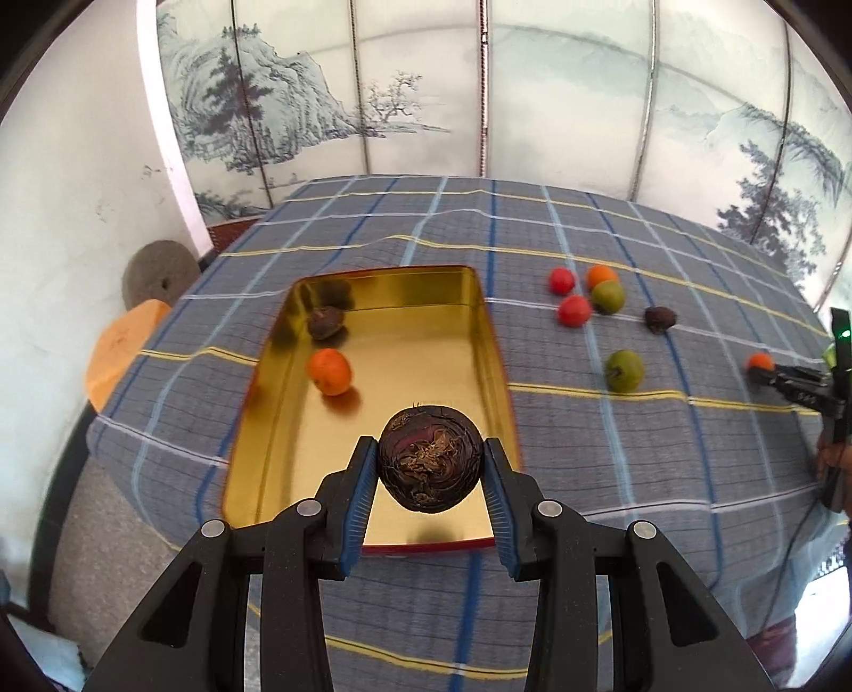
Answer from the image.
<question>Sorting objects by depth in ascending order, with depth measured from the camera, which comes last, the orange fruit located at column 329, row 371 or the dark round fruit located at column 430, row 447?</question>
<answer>the orange fruit</answer>
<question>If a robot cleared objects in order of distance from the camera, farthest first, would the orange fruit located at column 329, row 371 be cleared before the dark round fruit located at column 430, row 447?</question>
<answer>yes</answer>
